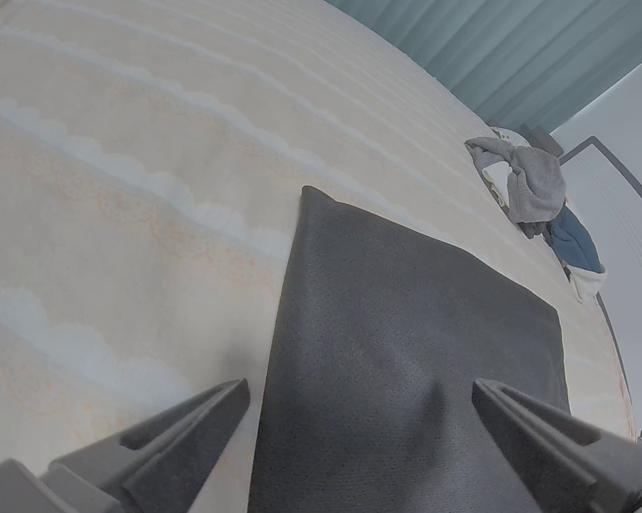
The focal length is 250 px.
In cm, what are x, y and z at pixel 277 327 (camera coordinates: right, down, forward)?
(-1.9, 3.0, 10.5)

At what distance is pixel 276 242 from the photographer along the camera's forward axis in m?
0.13

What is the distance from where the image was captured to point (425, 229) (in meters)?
0.20

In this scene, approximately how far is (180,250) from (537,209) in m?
0.49

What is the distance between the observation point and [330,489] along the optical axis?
0.236 ft

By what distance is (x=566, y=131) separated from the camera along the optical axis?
103.7cm

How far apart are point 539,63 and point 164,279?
186.4cm

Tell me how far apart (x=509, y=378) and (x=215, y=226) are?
21.6 centimetres

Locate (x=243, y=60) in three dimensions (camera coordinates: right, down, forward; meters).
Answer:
(-0.078, -0.184, 0.201)

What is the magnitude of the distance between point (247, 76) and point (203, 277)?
7.33 inches

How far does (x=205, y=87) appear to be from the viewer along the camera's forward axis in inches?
6.28

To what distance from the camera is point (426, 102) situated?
0.47m

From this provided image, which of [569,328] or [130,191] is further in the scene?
[569,328]

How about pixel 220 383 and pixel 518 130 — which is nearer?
pixel 220 383

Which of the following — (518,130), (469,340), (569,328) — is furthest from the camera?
(518,130)

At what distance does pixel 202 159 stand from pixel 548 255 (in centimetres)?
64.9

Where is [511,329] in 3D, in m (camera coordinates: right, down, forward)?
(0.153, 0.060, 0.165)

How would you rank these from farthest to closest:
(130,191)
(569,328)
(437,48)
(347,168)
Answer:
1. (437,48)
2. (569,328)
3. (347,168)
4. (130,191)

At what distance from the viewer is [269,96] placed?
0.619ft

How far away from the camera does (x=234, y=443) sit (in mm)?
75

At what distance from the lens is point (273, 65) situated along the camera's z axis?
222mm

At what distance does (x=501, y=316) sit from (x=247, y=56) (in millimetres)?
328

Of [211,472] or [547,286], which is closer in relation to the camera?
[211,472]
